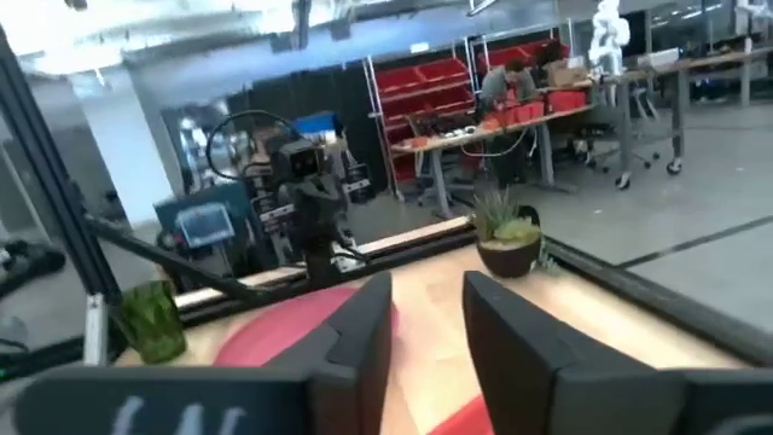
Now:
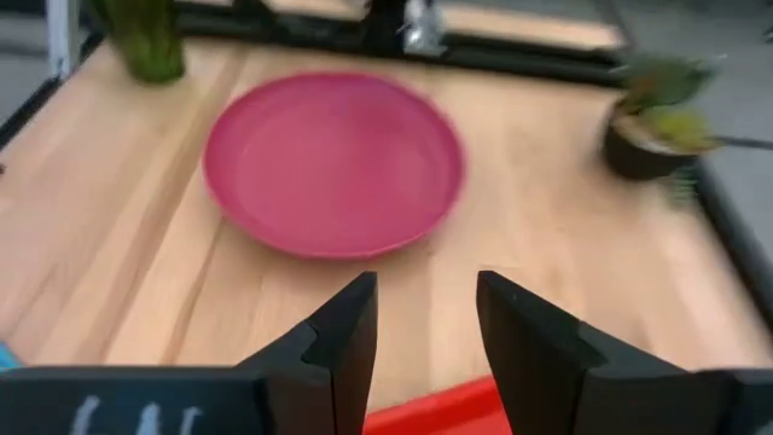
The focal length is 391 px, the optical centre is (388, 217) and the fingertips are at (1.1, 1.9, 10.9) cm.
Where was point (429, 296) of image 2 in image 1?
[402, 394]
